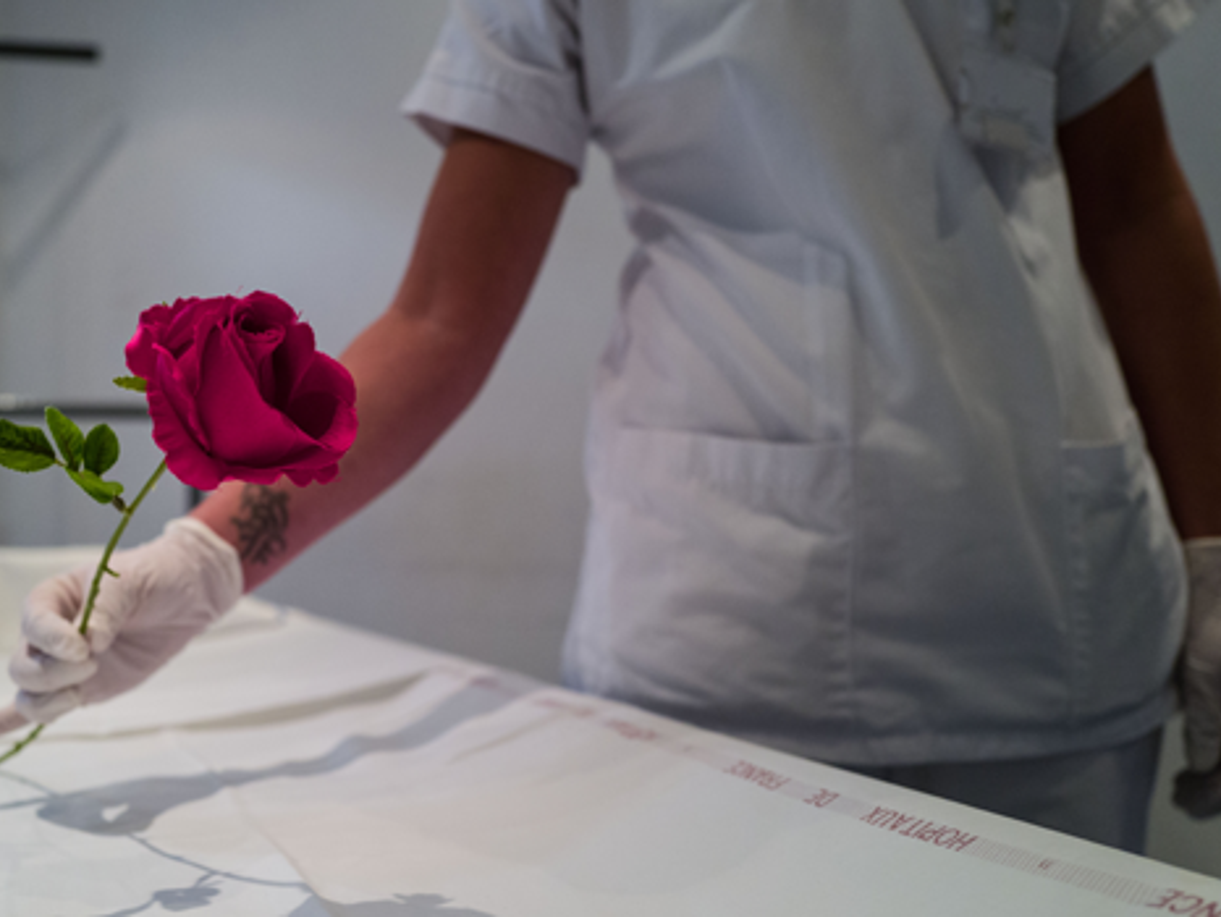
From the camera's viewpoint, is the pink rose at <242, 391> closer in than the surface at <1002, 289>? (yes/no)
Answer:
Yes
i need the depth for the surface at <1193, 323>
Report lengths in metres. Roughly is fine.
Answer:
0.92 m
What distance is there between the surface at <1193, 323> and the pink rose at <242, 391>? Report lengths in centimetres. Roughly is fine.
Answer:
81 cm
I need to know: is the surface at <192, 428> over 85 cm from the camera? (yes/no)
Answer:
No
